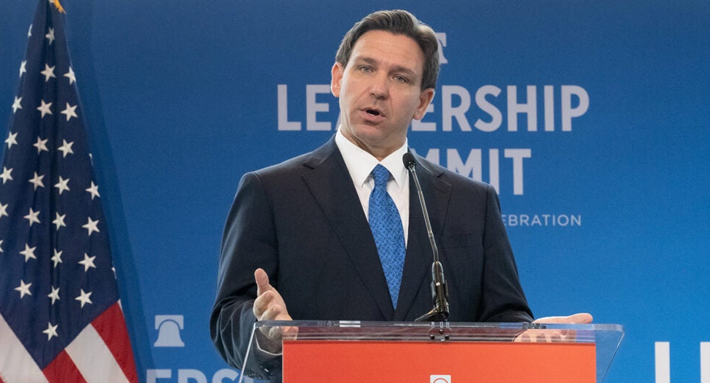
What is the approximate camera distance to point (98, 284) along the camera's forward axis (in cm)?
721

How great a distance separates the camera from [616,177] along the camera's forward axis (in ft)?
25.4

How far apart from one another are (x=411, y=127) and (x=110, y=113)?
4.18ft

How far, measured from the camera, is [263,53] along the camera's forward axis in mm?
7727

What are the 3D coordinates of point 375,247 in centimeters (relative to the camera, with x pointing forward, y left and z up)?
(442, -5, -14)

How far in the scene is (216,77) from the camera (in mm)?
7683

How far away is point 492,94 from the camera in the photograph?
7786 millimetres

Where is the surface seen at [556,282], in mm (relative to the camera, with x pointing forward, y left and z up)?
(7704, -851, -385)

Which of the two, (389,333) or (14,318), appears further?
(14,318)

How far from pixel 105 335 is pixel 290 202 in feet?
9.47

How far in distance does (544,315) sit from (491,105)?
3.02ft

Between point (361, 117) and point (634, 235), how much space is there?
10.5ft

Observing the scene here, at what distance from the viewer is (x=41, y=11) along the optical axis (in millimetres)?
7324

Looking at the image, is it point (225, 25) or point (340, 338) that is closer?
point (340, 338)

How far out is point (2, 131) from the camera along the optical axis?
7495 mm

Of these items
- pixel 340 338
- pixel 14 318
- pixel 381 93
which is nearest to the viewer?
pixel 340 338

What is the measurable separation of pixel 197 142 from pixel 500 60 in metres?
1.35

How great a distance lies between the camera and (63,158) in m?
7.28

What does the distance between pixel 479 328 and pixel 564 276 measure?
476 cm

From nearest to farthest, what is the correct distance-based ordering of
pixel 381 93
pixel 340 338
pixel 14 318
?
pixel 340 338
pixel 381 93
pixel 14 318

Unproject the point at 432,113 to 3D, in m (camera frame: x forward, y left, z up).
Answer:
(7.77, -0.33, 0.33)

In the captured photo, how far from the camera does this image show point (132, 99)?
25.1 feet

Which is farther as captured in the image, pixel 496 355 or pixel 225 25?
pixel 225 25
